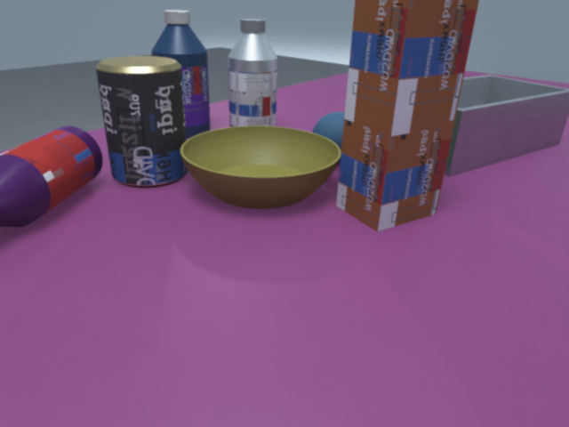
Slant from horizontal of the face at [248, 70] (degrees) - 89°
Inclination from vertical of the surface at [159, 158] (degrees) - 0°
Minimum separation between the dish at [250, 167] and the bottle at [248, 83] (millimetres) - 77 millimetres
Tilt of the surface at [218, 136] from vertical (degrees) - 16°
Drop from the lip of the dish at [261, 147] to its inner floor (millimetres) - 35 millimetres
